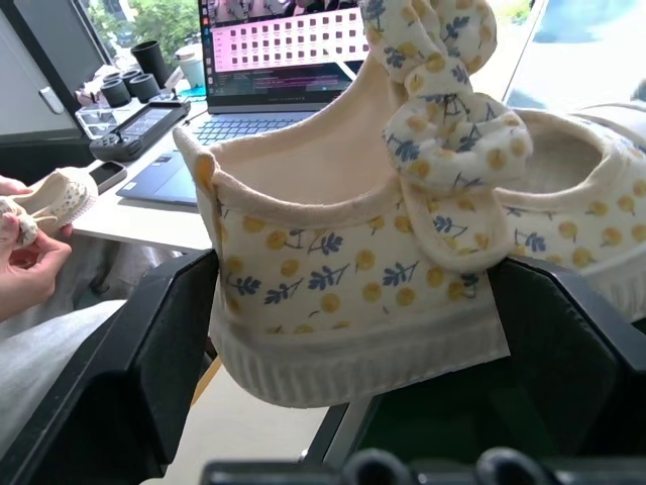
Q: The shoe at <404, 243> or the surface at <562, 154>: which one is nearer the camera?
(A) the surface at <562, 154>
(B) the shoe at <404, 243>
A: B
